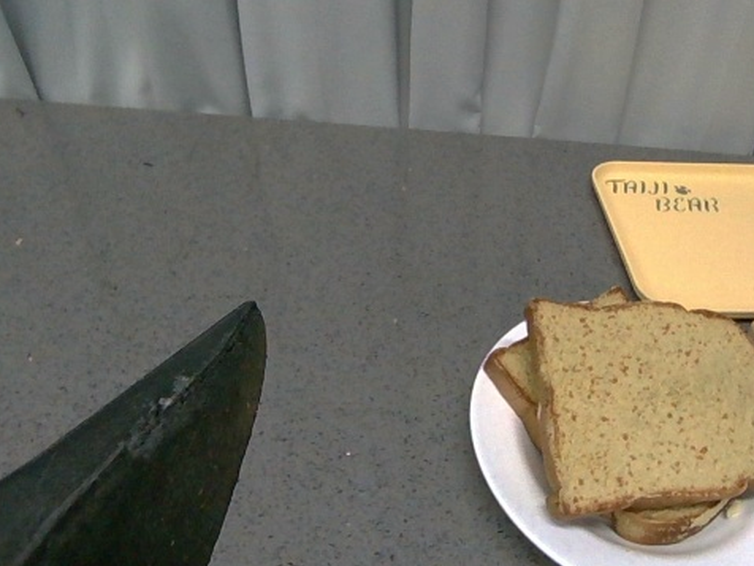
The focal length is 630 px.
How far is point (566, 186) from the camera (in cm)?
66.0
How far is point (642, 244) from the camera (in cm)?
57.4
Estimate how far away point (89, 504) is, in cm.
6.0
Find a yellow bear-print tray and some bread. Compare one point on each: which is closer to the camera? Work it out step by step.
Yellow bear-print tray: pixel (732, 240), depth ≈ 59.0 cm
Bread: pixel (662, 411), depth ≈ 33.9 cm
Depths: 33.9 < 59.0
Answer: bread
